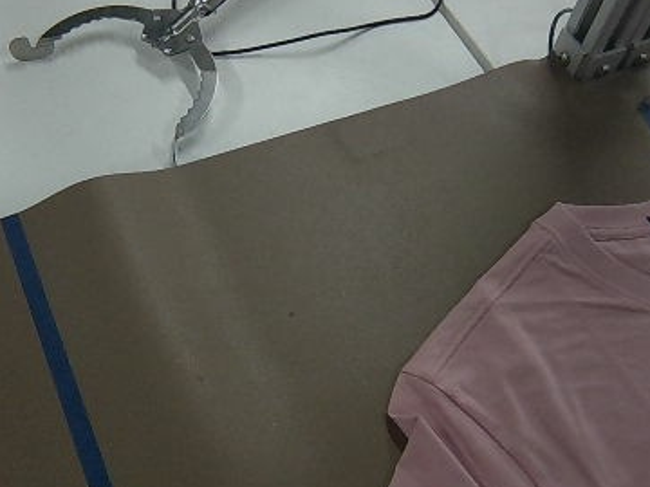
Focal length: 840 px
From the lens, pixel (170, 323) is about 43.3 cm away.
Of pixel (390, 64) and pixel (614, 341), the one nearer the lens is pixel (614, 341).
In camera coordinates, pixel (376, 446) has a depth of 41.1 cm.
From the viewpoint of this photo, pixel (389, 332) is 44.6 cm away.
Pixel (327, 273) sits 46.3 cm from the camera.
